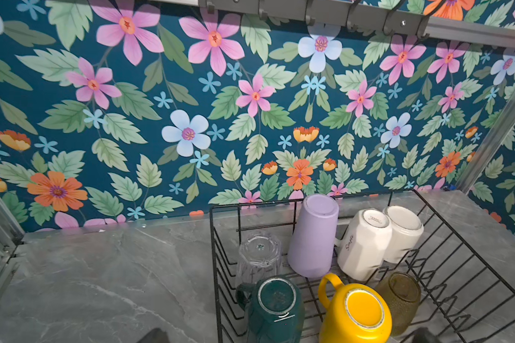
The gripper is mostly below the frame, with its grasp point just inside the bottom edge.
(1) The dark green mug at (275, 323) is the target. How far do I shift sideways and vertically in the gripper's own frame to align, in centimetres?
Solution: 2.1 cm to the left, 15.6 cm down.
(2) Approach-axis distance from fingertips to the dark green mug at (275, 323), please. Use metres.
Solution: 0.130 m.
